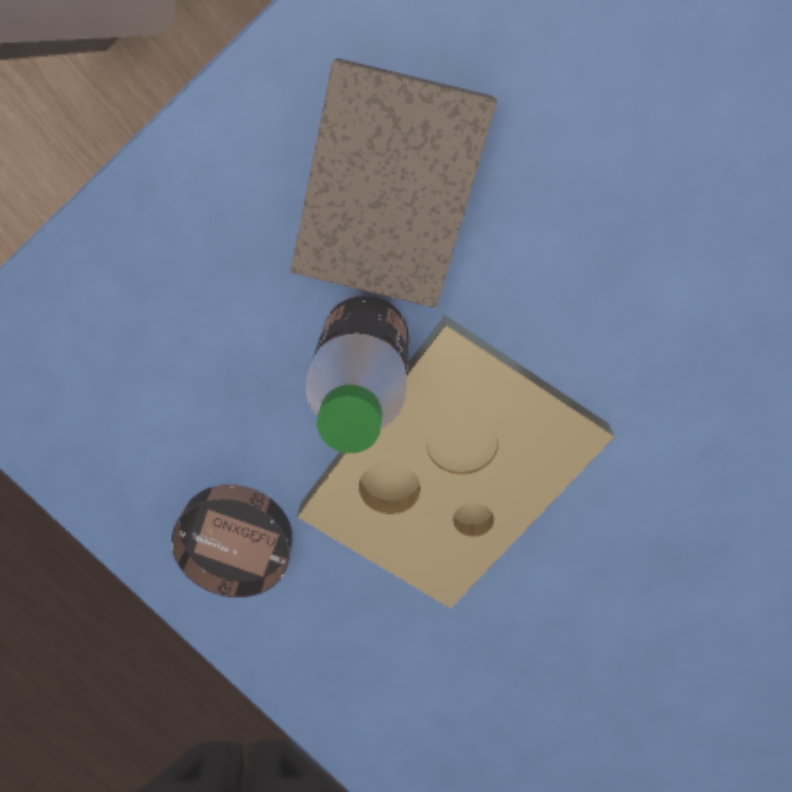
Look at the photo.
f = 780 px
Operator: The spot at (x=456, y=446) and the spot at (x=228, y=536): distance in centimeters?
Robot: 18
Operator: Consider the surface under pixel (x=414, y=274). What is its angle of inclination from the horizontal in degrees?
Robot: 0
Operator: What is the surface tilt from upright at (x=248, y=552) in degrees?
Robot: 90
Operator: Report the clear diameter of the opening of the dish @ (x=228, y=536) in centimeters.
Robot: 8
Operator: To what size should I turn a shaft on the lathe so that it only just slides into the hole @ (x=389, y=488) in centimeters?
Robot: 4
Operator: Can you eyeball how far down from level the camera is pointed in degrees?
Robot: 64
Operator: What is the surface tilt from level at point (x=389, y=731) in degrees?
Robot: 0
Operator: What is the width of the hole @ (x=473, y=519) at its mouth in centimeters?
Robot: 3
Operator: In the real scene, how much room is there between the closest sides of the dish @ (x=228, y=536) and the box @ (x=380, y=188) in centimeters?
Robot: 16
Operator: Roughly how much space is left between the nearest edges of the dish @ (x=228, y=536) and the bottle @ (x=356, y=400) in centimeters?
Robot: 11
